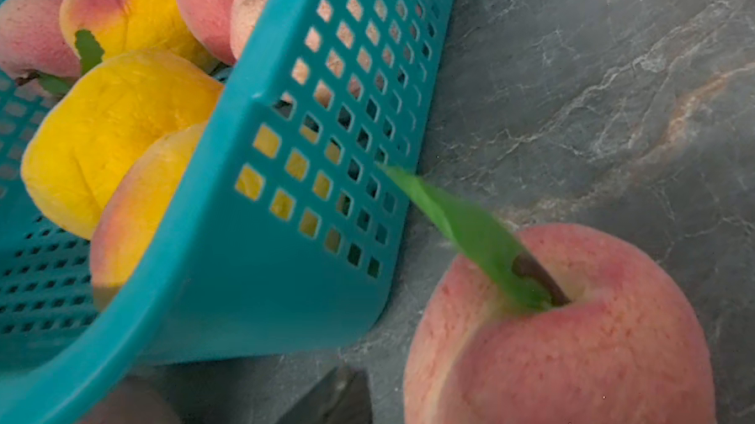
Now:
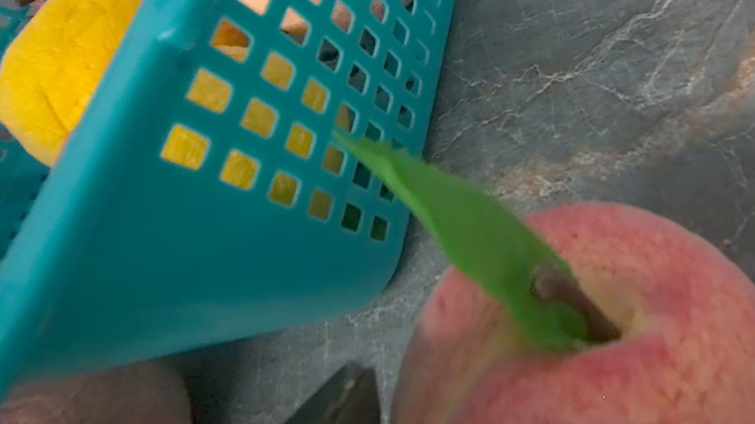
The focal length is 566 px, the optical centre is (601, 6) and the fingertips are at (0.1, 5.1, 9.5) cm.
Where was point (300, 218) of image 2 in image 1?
[319, 249]
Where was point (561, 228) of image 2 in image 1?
[532, 237]
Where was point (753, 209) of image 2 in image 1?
[678, 234]
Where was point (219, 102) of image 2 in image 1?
[272, 150]
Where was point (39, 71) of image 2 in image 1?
[73, 139]
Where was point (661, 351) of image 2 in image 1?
[601, 306]
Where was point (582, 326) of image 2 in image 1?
[547, 296]
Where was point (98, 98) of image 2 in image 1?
[207, 136]
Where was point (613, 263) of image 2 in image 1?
[569, 259]
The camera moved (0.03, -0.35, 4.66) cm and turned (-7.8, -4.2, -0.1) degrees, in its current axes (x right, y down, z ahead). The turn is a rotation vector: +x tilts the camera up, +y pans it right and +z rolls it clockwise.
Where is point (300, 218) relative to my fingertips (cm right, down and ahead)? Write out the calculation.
Match in image 1: (319, 249)
Lens distortion: small
Without the rotation = (319, 249) rotated by (7.8, 4.2, 0.1) degrees = (380, 156)
Shift in x = 380 - 300 = 80 px
Pixels from centre = 380 - 601 = -221 px
Depth = (focal length * move right - pixels from centre * move ahead) / shift = (566 * 0.03 - (-221) * 4.66) / 80 = (16.98 - (-1029.86)) / 80 = 1046.84 / 80 = 13.1 cm
Right of the camera: about -7.0 cm
Down from the camera: about 4.6 cm
Offset = (right, down, depth) - fingertips = (-7.0, 4.6, 13.1) - (0.1, 5.1, 9.5) = (-7.1, -0.5, 3.6) cm
Between the fingers? no
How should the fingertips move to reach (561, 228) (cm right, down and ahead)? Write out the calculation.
Match in image 1: (532, 237)
Lens distortion: small
Without the rotation = (532, 237) rotated by (7.8, 4.2, 0.1) degrees = (576, 150)
Shift in y = 150 - 228 = -78 px
Pixels from centre = 150 - 6 = 144 px
Depth = (focal length * move down - pixels from centre * move ahead) / shift = (566 * (-0.35) - 144 * 4.66) / (-78) = (-198.1 - 671.04) / (-78) = -869.14 / (-78) = 11.1 cm
Right of the camera: about -0.8 cm
Down from the camera: about 4.1 cm
Offset = (right, down, depth) - fingertips = (-0.8, 4.1, 11.1) - (0.1, 5.1, 9.5) = (-0.9, -1.0, 1.6) cm
Between the fingers? no
